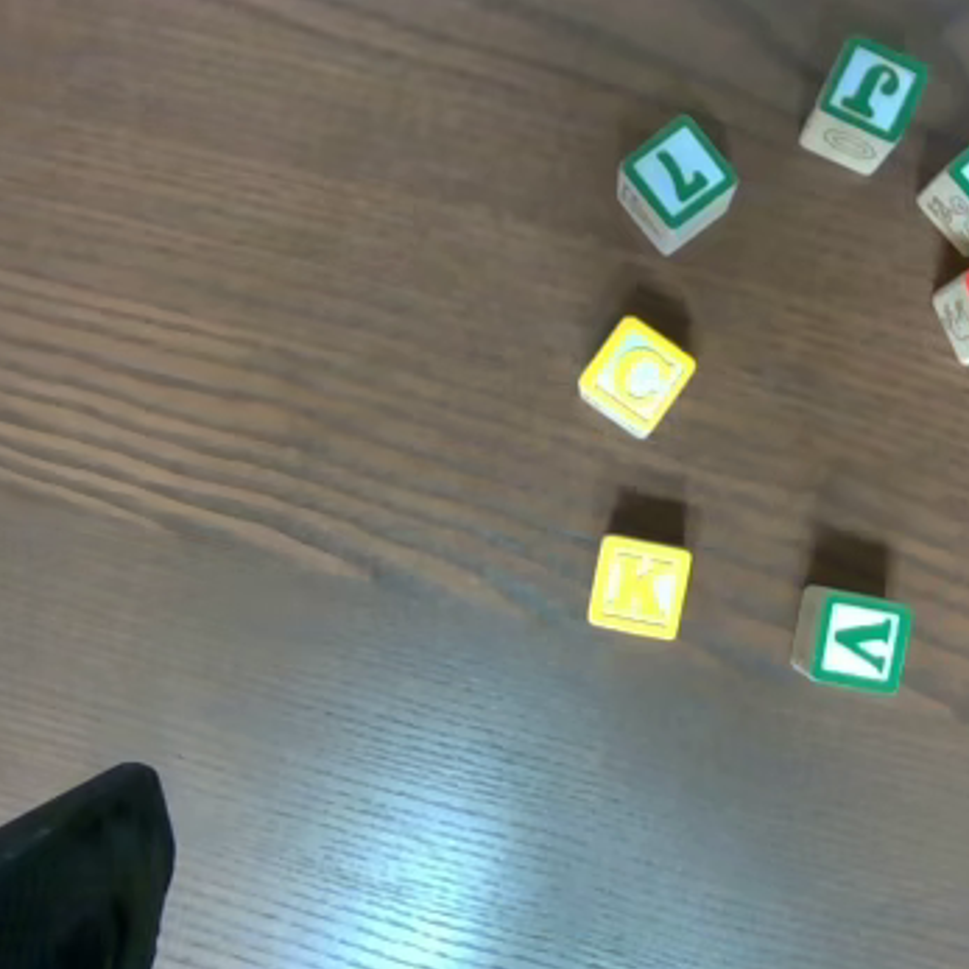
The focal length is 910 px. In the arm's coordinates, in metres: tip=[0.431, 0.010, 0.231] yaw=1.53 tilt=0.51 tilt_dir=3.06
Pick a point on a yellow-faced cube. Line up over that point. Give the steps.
Yellow-faced cube: at (638, 372)
Spot straight below the gripper: (580, 624)
Gap right in the image ≈ 0.018 m
Gap up in the image ≈ 0.087 m
Image right, in the arm's axes = (cos(yaw), sin(yaw)) = (cos(1.53), sin(1.53)) = (0.041, 0.999)
Image up, in the arm's axes = (-sin(yaw), cos(yaw)) = (-0.999, 0.041)
Move = gap right × image right + gap up × image up = 0.018 × (0.041, 0.999) + 0.087 × (-0.999, 0.041) = (-0.086, 0.022) m
Goal = tip + move = (0.431, 0.010) + (-0.086, 0.022) = (0.345, 0.032) m
Length of the move = √((-0.086)² + 0.022²) = 0.089 m
Lined up to begin with (within 0.02 m)? 0.089 ≥ 0.02, so no
